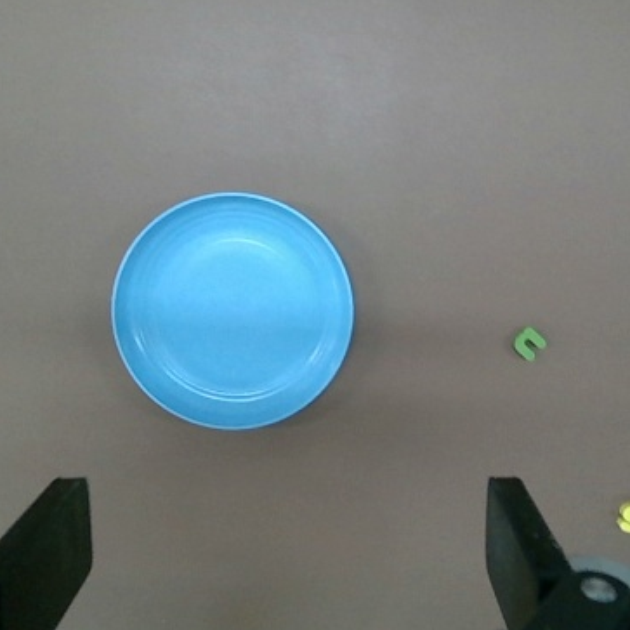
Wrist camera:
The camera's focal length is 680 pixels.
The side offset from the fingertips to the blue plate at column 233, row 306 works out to 75 mm left.
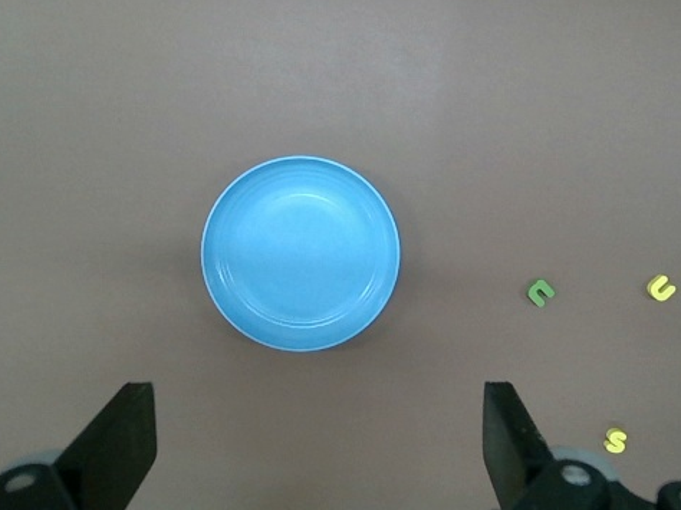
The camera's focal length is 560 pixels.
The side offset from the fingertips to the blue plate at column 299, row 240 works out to 49 mm left.
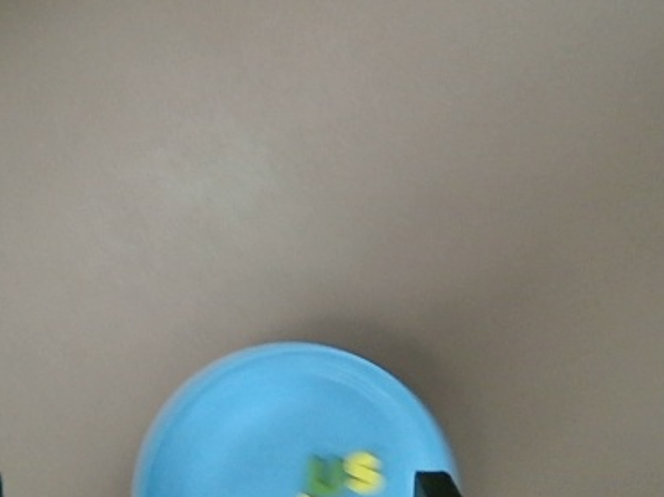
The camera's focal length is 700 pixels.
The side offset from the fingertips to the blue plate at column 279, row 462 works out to 25 mm right.
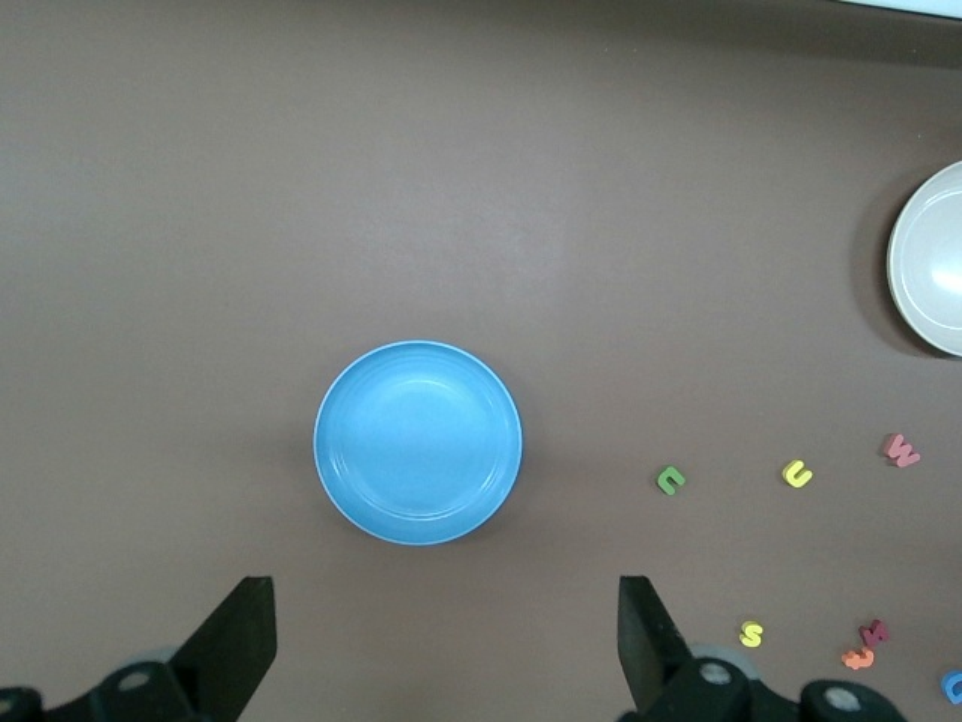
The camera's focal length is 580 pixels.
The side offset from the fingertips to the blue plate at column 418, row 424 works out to 56 mm left.
